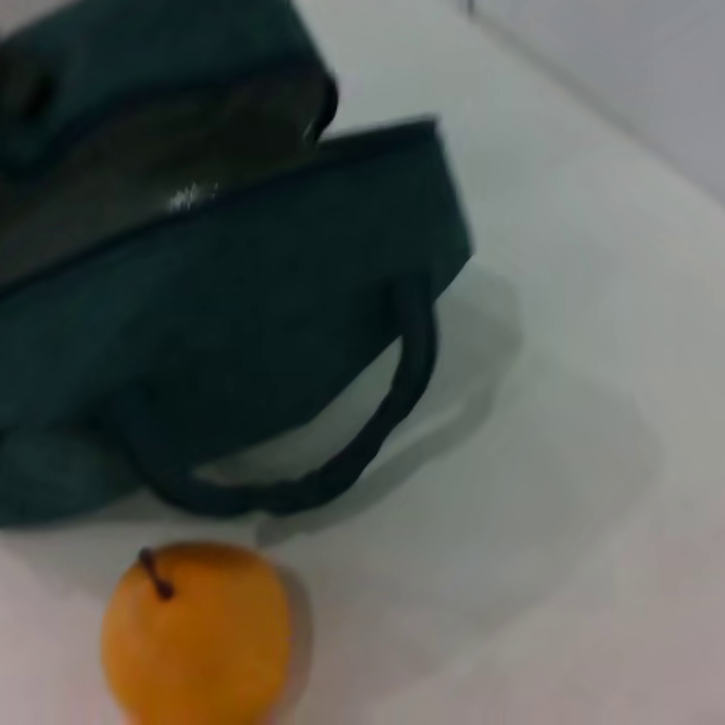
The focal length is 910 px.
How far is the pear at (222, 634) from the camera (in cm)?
33.2
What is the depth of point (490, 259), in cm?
50.1
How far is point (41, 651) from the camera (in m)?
0.383
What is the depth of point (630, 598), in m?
0.376
